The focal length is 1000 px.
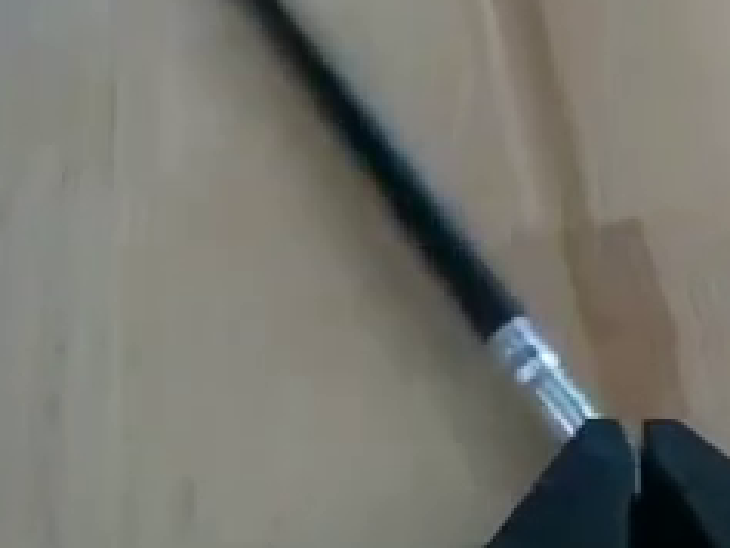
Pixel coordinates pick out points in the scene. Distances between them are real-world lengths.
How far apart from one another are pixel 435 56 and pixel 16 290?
6.3 centimetres

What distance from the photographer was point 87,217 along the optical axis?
5.49 inches

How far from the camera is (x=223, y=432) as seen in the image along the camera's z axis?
0.124 meters

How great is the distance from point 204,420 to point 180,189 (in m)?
0.032

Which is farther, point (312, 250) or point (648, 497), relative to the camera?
point (312, 250)

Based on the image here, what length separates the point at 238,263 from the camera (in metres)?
0.134

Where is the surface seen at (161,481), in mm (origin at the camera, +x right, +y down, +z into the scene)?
(-23, 24, 123)

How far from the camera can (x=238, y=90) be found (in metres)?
0.145

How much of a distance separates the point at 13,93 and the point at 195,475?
62 mm

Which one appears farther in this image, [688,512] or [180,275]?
[180,275]

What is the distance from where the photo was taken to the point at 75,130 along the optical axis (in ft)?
0.478

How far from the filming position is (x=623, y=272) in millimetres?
126

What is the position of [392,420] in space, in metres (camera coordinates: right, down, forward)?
(0.004, 0.018, 0.122)

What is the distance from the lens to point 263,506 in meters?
0.120

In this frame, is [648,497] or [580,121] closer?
[648,497]

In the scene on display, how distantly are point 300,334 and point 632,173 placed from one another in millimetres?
48

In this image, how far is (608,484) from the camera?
0.084 m

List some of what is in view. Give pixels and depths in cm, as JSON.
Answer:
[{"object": "thin black brush", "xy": [368, 137], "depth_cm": 13.9}]
